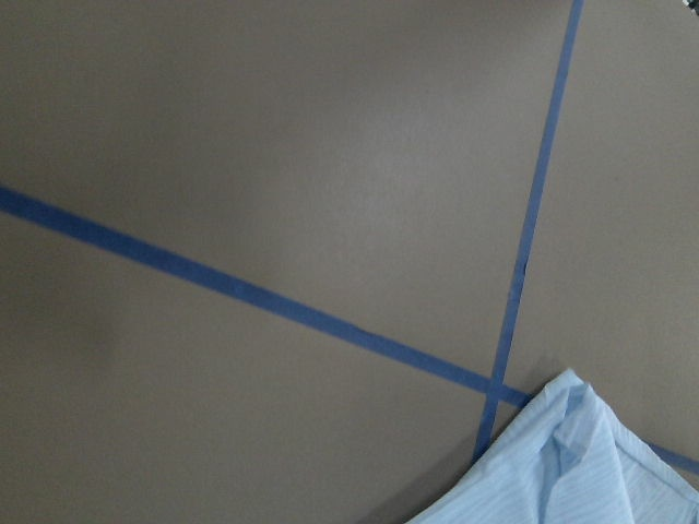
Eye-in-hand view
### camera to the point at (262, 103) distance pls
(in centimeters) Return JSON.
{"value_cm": 26.0}

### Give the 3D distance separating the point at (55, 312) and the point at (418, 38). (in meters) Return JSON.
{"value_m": 0.249}

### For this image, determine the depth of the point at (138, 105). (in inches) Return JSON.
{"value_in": 9.1}

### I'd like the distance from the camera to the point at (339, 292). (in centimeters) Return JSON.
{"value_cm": 26.4}

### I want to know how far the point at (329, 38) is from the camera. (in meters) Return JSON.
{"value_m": 0.282}

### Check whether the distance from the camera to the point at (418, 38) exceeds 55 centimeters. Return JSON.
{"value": false}

